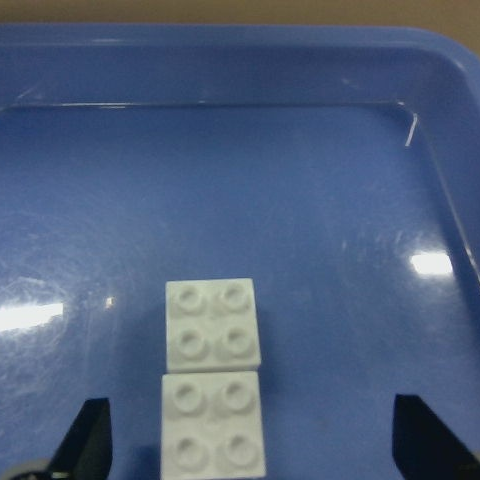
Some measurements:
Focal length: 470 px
Which way must you shift to be aligned with the blue tray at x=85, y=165: left or right? Tell me briefly.
Looks like left.
Which way must you shift to be aligned with the block at x=211, y=410: left or right? Tell me briefly.
Looks like left.
What advance is still needed to bring the fingertips level with the blue tray? Tell me briefly.
0.066m in the pointing direction.
